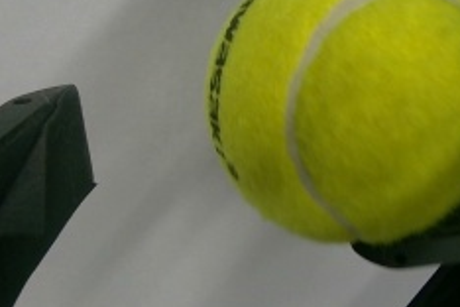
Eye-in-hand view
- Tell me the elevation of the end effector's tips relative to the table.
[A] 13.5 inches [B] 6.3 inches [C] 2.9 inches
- C
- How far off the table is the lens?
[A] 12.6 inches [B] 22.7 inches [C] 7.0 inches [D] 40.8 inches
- C
